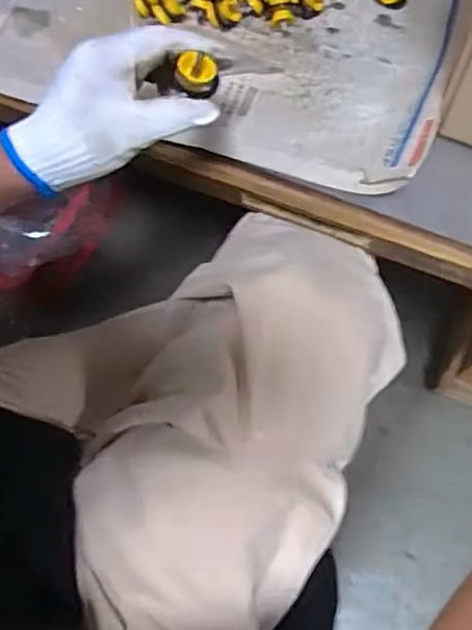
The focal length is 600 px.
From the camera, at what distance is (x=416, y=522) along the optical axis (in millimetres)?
974

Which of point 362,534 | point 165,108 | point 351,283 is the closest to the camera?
point 165,108

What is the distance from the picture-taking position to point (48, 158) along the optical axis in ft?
1.325

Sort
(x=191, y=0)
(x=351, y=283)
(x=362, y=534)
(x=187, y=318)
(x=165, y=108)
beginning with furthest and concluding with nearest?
(x=362, y=534), (x=191, y=0), (x=187, y=318), (x=351, y=283), (x=165, y=108)

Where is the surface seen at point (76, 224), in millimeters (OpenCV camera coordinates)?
(-273, -163, 1059)

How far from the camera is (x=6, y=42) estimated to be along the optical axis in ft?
1.856

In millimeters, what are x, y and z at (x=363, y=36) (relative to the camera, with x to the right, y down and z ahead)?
(124, -272, 549)

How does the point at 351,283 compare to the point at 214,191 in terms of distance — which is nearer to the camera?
the point at 351,283

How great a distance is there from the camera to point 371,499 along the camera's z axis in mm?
1022

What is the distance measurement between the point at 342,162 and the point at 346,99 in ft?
0.217

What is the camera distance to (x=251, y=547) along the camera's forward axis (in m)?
0.434

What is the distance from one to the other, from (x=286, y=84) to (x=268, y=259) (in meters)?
0.190

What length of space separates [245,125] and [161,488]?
1.018 ft

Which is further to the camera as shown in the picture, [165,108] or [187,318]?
[187,318]

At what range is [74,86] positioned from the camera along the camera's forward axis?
39.0 cm

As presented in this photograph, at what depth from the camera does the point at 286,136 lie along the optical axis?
1.716 ft

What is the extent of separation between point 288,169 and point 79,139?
0.190 m

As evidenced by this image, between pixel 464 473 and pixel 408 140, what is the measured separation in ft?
2.221

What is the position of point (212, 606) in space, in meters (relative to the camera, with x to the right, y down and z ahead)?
(-0.013, 0.192, 0.429)

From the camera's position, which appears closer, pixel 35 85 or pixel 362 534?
pixel 35 85

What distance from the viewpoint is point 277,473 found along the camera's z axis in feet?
1.387

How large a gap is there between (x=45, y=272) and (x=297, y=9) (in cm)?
77.1

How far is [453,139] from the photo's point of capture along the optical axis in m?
0.493
